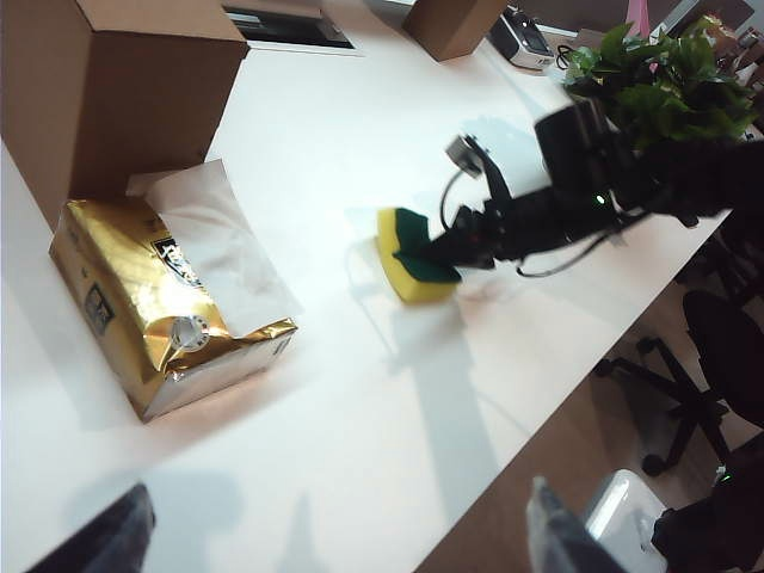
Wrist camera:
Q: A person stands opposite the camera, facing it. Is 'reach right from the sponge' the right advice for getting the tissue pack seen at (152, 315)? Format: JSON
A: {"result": "yes"}
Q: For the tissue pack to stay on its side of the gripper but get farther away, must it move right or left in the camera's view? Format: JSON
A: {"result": "left"}
